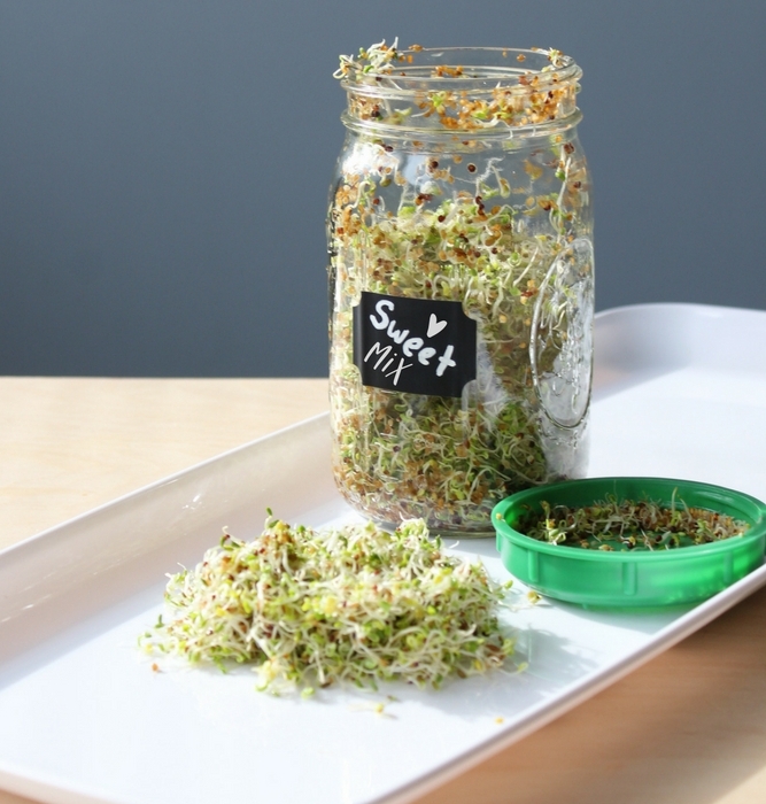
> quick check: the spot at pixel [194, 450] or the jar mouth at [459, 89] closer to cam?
Looks like the jar mouth at [459, 89].
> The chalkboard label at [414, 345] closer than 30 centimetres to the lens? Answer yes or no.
no
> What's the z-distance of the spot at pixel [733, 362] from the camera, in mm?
About 903 millimetres from the camera.
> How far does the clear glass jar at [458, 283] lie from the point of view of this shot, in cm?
The clear glass jar at [458, 283] sits about 64.7 centimetres away.
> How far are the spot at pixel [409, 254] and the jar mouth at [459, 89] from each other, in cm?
Roughly 6.5 centimetres.
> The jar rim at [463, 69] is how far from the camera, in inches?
27.4 inches from the camera.
